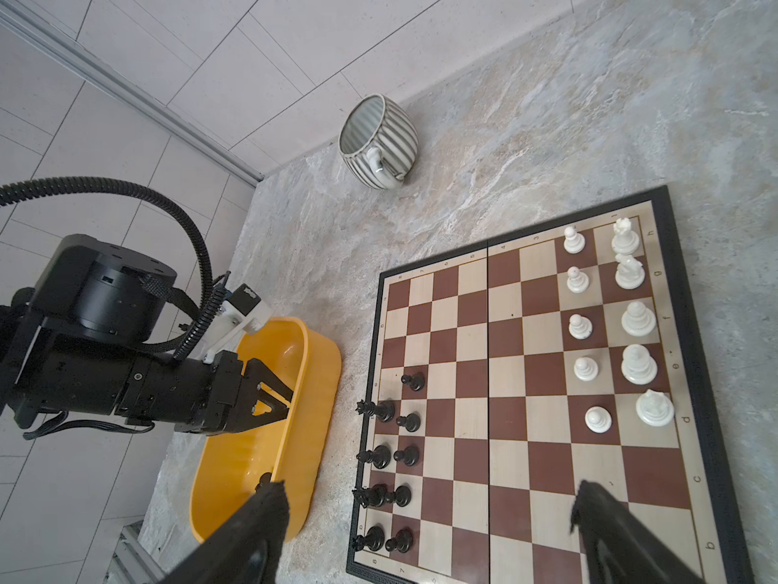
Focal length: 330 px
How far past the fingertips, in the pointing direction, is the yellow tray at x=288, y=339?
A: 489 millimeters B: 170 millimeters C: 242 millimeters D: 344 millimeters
D
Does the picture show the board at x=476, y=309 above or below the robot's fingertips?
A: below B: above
B
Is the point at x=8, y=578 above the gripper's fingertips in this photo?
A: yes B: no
B
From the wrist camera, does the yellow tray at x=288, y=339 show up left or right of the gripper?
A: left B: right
A
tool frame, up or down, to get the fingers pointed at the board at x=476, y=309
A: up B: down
B
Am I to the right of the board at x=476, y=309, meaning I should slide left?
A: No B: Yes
A
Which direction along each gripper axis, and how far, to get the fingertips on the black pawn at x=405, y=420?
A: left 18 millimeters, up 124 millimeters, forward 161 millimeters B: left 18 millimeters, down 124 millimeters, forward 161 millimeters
B
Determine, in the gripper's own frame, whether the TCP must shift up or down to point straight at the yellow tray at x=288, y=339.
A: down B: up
A
